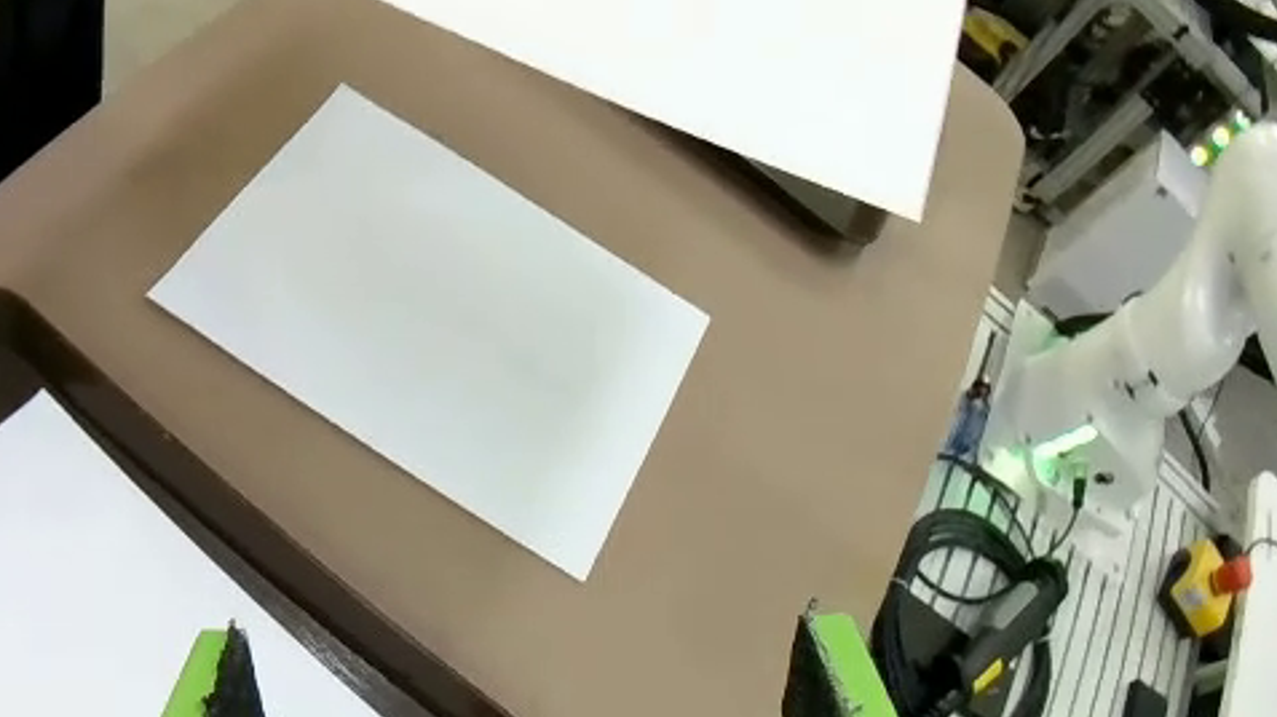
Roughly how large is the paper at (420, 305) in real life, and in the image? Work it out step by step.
Actual span ≈ 29.9 cm
Edge pixels: (240, 191), (647, 450)
Span in the image = √((647 - 240)² + (450 - 191)²) = 482 px
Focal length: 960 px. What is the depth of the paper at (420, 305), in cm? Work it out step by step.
Distance from the camera = focal length × actual span / span in the image = 960 × 29.9 / 482 = 59.6 cm
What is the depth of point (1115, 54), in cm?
222.6
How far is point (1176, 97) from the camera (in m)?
1.892
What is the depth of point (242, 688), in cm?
13.2
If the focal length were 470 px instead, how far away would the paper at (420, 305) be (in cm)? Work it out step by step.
Distance from the camera = focal length × actual span / span in the image = 470 × 29.9 / 482 = 29.2 cm
